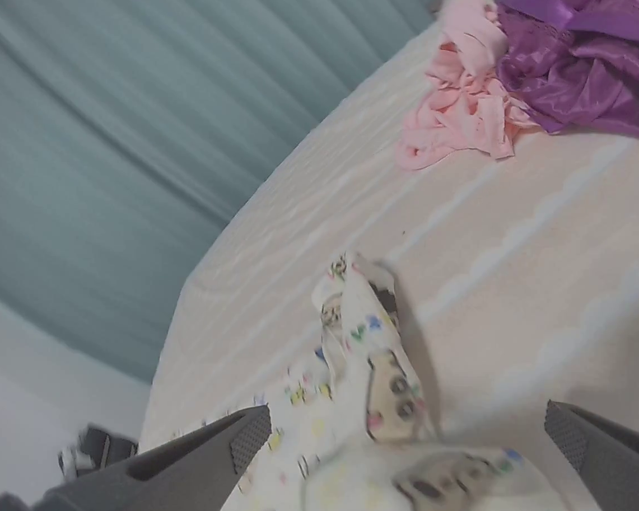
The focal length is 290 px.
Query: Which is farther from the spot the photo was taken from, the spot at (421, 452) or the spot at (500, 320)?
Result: spot at (500, 320)
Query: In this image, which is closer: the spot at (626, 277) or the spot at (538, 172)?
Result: spot at (626, 277)
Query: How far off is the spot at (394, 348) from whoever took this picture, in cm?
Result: 15.2
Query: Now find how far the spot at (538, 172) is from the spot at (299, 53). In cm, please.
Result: 128.0
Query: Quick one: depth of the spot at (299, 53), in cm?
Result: 112.9
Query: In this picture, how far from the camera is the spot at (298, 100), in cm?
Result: 123.7
